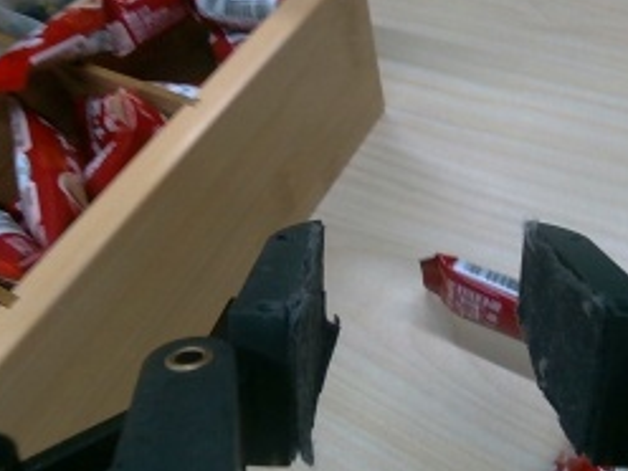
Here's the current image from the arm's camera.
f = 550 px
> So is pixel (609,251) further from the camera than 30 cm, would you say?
No
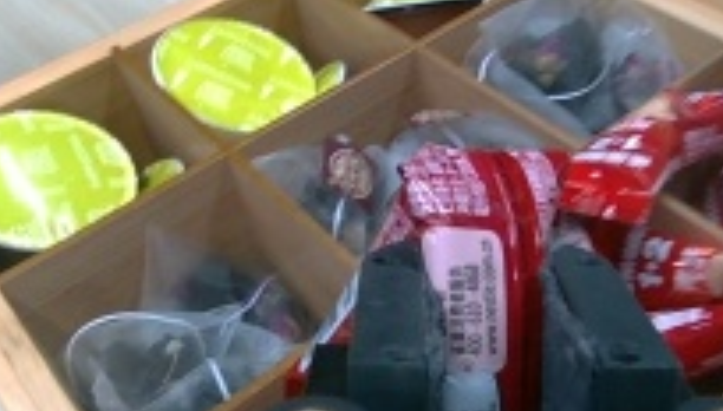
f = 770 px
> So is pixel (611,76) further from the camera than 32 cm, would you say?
No
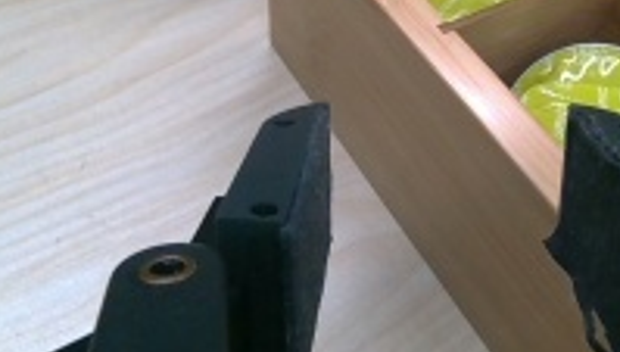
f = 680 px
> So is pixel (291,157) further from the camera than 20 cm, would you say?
No
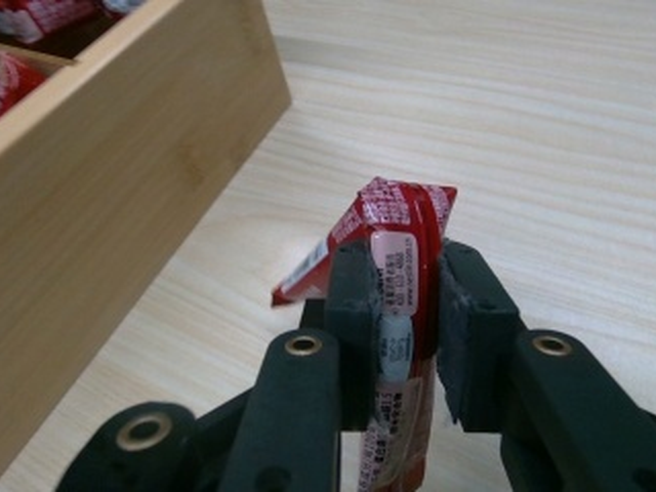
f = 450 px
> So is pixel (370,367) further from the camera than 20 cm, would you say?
No
